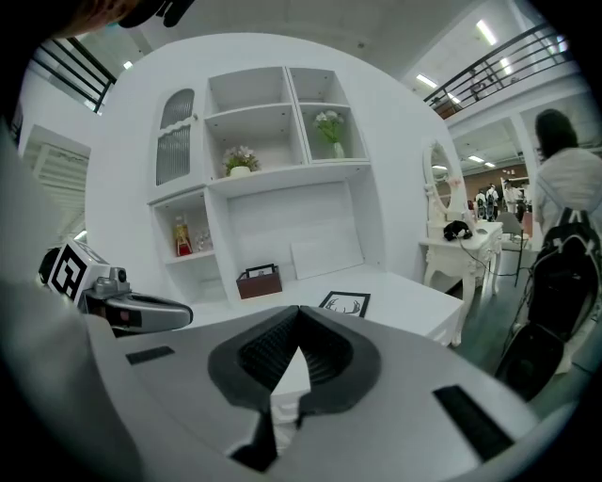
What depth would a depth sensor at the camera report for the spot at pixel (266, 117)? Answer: 53.7cm.
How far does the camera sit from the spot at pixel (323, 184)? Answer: 78.5cm.
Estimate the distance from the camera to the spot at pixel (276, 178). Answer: 57.5cm.
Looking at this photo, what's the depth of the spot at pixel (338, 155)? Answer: 61.6cm.
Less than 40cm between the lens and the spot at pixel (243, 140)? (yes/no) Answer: No.
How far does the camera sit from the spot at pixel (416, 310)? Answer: 31.5cm.
